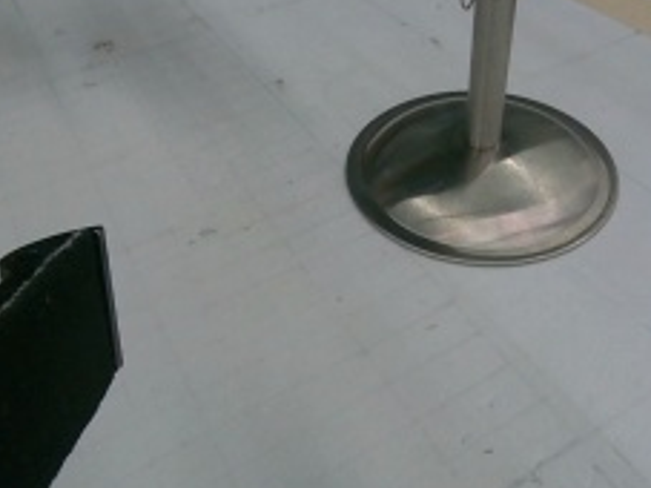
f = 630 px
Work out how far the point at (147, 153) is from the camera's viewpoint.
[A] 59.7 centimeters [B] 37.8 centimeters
[B]

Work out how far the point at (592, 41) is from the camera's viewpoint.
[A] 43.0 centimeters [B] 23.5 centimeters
[A]

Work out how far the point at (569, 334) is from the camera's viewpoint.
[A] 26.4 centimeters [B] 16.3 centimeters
[A]

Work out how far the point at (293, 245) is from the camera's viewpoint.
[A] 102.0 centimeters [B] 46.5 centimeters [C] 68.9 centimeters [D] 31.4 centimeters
[D]

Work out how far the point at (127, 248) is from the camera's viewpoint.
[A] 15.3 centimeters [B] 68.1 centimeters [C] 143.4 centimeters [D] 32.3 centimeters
[D]

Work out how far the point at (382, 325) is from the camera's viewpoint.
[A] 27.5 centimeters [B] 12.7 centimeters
[A]

